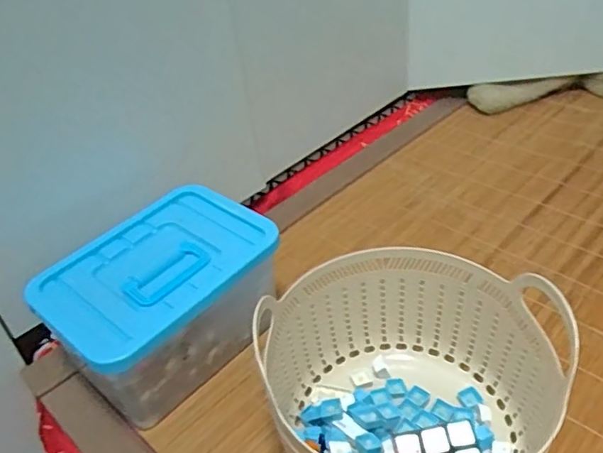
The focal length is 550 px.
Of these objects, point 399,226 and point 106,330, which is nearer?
point 106,330

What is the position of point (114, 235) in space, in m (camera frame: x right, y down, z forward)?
(-0.203, 0.010, 0.601)

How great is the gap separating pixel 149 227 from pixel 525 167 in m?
0.567

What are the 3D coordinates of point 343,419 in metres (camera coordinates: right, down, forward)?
(0.038, 0.173, 0.496)

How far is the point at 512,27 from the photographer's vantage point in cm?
98.1

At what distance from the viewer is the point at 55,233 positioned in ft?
2.048

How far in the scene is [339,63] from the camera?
2.783 feet

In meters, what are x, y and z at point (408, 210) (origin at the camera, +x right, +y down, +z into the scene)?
(0.150, -0.022, 0.776)

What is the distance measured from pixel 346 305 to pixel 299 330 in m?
0.058

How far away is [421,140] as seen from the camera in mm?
924

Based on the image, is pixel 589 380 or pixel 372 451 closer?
pixel 372 451

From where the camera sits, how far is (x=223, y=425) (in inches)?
21.30

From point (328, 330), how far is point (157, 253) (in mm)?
194

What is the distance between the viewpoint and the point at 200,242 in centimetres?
58.1

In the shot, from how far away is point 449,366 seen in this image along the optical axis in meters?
0.556

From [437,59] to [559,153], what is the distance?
284mm

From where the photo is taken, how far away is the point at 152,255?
1.881 feet

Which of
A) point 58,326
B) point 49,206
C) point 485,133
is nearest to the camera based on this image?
point 58,326

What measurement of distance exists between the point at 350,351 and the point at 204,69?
1.192 feet

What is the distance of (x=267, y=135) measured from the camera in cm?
78.3

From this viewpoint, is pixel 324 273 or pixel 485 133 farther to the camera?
pixel 485 133

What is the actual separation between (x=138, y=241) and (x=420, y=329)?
0.310 meters

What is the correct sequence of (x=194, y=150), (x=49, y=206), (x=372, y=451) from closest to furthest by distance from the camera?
(x=372, y=451), (x=49, y=206), (x=194, y=150)
